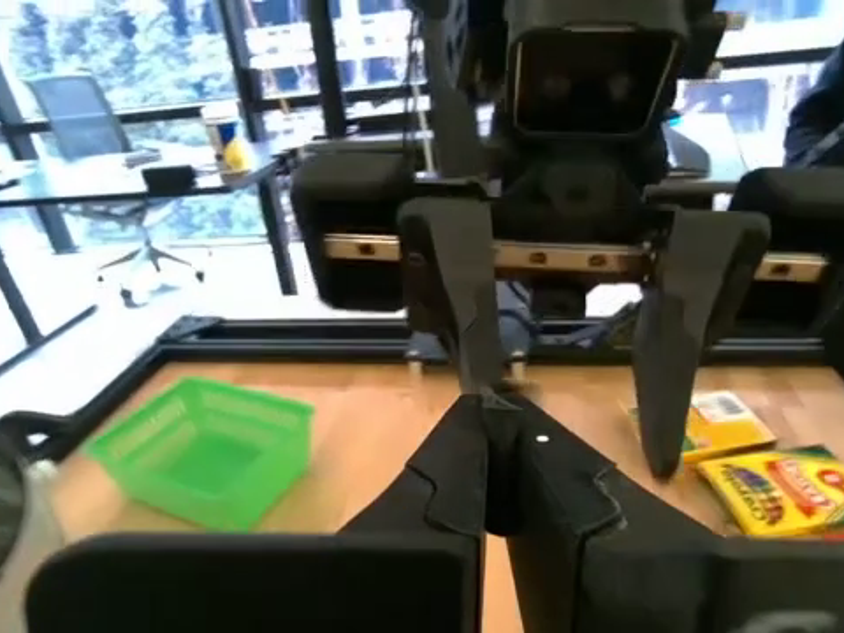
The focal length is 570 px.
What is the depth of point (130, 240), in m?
3.478
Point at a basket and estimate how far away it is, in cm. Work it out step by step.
Location: (206, 456)
Opposite edges: (109, 429), (297, 476)
Span in pixels = √((297 - 109)² + (476 - 429)²) = 194 px
Actual span ≈ 16.0 cm
Depth = focal length × actual span / span in pixels = 570 × 16.0 / 194 = 47.0 cm
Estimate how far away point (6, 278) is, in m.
2.569
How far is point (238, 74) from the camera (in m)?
3.214
